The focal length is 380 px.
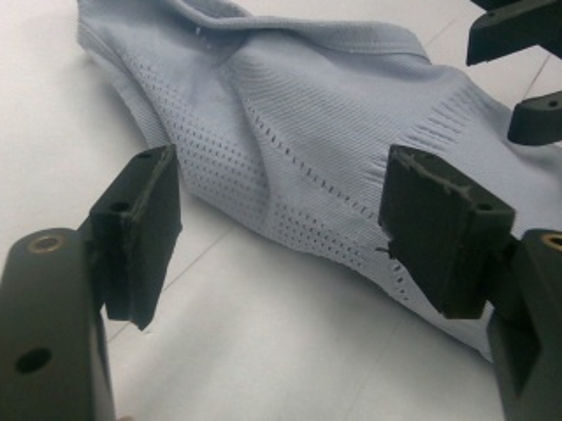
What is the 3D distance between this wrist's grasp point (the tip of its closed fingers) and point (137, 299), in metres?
0.048

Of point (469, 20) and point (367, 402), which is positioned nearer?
point (367, 402)

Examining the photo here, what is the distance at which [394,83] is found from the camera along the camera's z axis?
0.177m

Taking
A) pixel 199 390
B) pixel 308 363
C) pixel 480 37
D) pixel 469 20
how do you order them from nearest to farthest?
pixel 199 390 → pixel 308 363 → pixel 480 37 → pixel 469 20

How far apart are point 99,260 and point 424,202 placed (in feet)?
0.241

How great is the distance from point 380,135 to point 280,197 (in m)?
0.048

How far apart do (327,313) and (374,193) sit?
65 millimetres

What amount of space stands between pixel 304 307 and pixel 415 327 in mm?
60

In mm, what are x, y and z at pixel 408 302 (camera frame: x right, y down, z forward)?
(59, 43, 180)

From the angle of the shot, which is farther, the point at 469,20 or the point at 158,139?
the point at 469,20

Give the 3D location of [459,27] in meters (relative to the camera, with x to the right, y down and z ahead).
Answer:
(0.169, -0.174, 0.371)

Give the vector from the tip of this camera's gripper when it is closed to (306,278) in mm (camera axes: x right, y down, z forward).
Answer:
(10, 26, 75)

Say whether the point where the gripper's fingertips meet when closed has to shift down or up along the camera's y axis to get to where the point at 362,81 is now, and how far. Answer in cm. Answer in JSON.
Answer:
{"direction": "up", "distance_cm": 6.6}

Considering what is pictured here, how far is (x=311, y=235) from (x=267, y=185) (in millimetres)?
29

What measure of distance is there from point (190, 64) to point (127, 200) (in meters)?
0.122

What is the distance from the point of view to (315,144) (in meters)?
0.161

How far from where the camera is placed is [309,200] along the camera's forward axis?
161 mm

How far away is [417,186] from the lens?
9.4 centimetres

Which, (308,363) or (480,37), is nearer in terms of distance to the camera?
(308,363)

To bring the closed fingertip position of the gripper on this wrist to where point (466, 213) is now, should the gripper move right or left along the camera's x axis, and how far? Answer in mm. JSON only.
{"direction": "right", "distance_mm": 35}

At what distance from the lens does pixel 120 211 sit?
0.080 meters

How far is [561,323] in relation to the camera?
5.8 centimetres

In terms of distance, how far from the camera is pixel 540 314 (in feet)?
0.210

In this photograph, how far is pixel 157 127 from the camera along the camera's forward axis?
179 millimetres

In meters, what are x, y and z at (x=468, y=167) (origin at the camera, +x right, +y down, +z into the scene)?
(0.077, -0.018, 0.162)

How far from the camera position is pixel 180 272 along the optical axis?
0.552 ft

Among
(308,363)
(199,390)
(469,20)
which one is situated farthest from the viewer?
(469,20)
